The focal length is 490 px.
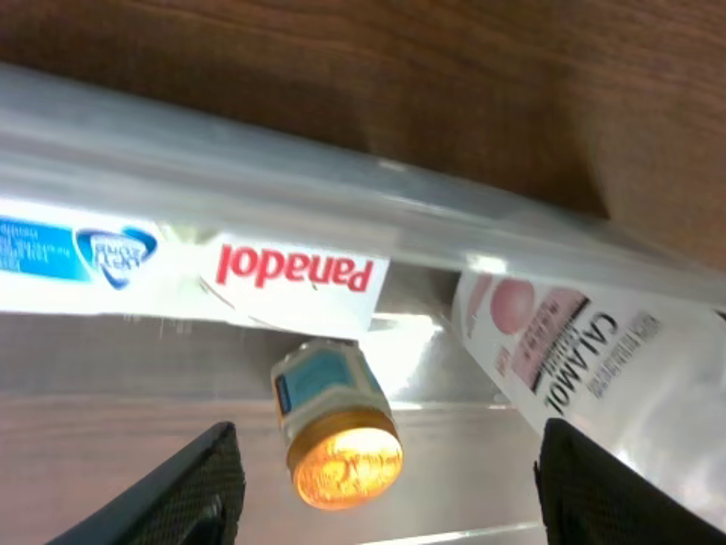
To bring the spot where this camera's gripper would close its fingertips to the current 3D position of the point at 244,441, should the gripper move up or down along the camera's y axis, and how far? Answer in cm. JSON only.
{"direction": "down", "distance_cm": 4.1}

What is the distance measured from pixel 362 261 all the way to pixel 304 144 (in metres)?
0.045

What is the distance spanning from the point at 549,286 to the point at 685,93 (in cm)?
12.2

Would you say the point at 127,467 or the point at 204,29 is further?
the point at 127,467

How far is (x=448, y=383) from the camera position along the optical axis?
0.789 feet

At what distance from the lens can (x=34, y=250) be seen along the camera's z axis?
0.397 ft

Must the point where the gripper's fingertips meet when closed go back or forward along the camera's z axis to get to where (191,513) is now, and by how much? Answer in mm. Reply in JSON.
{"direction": "back", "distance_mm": 20}

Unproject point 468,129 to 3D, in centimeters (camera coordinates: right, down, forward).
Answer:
(3.9, -5.3, 17.9)

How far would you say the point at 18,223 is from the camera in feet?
0.386

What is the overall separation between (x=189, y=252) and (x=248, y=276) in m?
0.017

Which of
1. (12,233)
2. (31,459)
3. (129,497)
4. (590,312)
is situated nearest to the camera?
(129,497)

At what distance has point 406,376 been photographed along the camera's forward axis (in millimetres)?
230

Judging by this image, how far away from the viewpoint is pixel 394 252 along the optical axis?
160mm

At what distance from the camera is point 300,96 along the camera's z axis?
15.8 centimetres

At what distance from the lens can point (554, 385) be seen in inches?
5.69

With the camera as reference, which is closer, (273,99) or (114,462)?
(273,99)

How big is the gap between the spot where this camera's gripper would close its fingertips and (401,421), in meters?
0.155

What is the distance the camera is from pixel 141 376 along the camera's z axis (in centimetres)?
19.0

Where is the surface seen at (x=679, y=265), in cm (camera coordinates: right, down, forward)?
(16.8, -0.4, 24.8)

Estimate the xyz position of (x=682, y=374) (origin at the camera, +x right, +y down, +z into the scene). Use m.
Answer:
(0.082, 0.026, 0.120)

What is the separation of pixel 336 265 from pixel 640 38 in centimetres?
14.8

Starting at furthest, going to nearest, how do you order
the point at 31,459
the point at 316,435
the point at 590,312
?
1. the point at 31,459
2. the point at 316,435
3. the point at 590,312

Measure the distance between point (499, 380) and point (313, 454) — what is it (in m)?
0.070

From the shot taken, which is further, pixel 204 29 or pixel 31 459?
pixel 31 459

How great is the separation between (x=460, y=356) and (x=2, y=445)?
0.187 meters

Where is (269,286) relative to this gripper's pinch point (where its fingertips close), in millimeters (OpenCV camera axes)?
(-32, -30, 50)

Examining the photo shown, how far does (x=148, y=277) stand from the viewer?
132 millimetres
